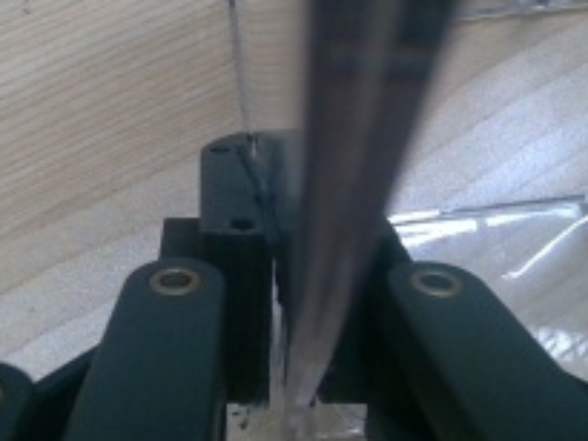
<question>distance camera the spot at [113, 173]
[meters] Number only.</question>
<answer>0.152</answer>
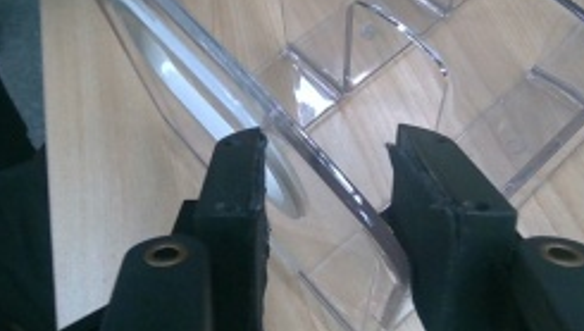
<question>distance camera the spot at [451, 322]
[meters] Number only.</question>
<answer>0.080</answer>
